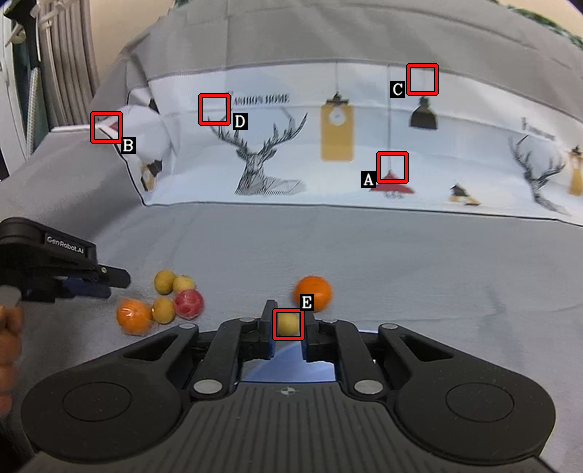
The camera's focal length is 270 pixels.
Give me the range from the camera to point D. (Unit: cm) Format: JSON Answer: {"answer_cm": 48.3}
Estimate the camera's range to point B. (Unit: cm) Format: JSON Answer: {"answer_cm": 36.8}
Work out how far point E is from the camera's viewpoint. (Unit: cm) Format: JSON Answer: {"answer_cm": 24.8}
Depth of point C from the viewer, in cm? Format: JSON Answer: {"answer_cm": 39.5}
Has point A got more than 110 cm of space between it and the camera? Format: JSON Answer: {"answer": false}
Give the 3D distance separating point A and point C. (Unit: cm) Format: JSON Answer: {"answer_cm": 19.0}
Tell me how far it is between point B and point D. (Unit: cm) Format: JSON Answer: {"answer_cm": 21.5}
